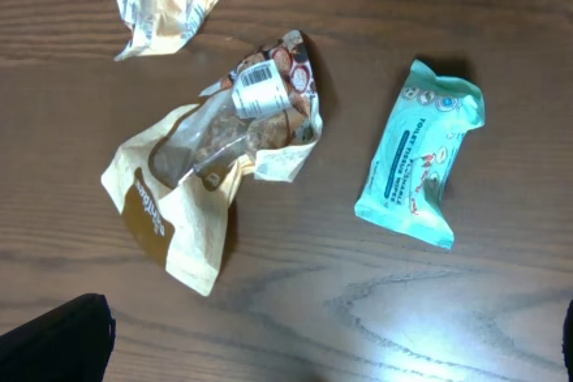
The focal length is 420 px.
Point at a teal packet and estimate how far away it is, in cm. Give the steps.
Position in the image: (440, 104)
Edges: (401, 232), (459, 79)
Size in pixels = √((459 − 401)² + (232 − 79)²) = 164 px
Physical size ≈ 11.3 cm
Distance = focal length × physical size / size in pixels = 420 × 11.3 / 164 = 28.9 cm
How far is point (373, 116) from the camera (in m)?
0.336
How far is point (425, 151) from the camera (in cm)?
27.9
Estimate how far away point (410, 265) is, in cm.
33.2
